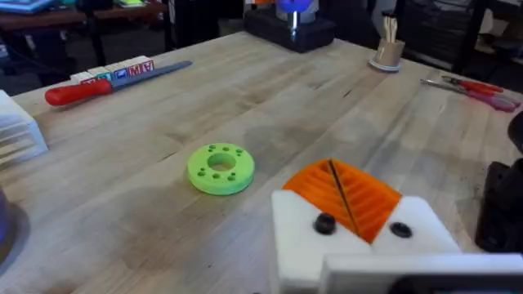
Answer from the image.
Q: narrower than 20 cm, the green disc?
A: yes
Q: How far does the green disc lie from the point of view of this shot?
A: 41.9 cm
